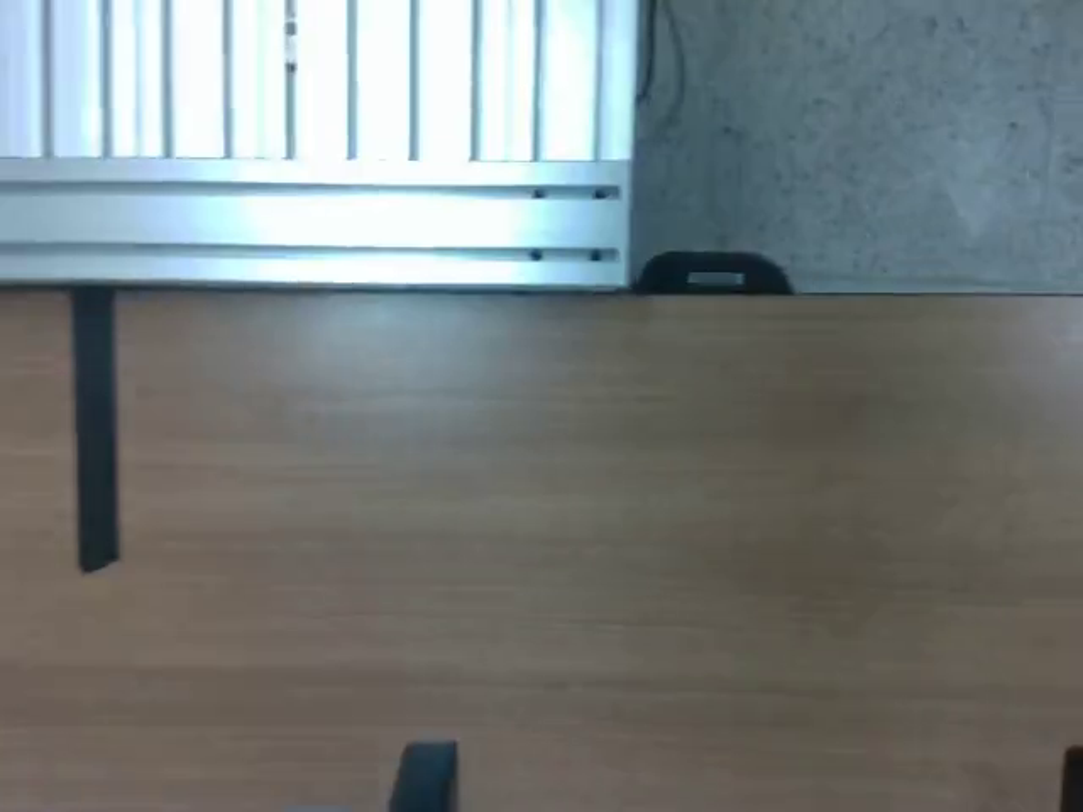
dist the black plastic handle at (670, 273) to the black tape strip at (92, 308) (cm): 47
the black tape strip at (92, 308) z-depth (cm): 57
